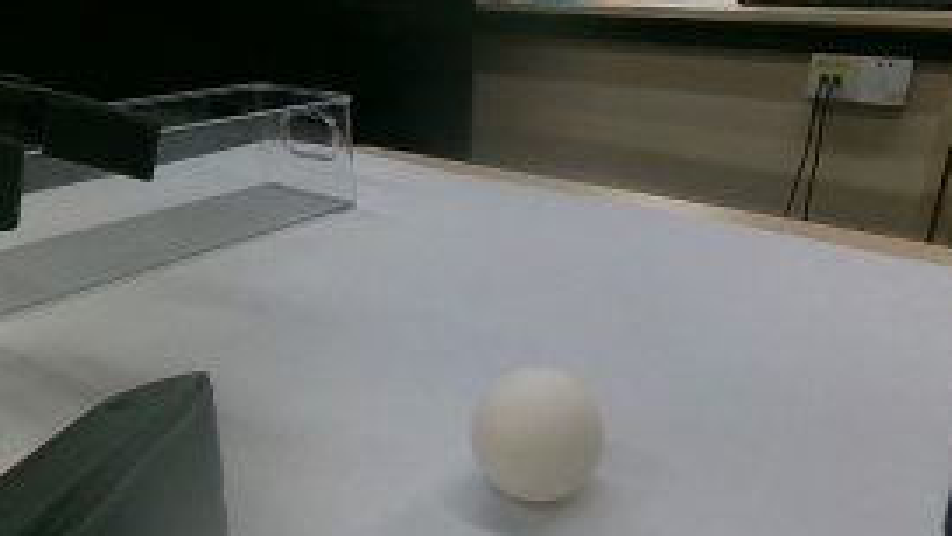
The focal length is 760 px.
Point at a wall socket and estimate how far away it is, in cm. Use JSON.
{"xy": [862, 78], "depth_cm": 138.0}
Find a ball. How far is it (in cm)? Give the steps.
Location: (537, 436)
Edges: (539, 369), (539, 502)
Span in the image = 502 - 369 = 133 px
Physical span ≈ 3.9 cm
Distance = focal length × physical span / span in the image = 760 × 3.9 / 133 = 22.3 cm
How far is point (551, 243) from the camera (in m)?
0.448
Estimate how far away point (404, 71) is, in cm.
125.5
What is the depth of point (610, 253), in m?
0.431
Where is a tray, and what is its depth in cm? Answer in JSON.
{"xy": [124, 208], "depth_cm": 38.5}
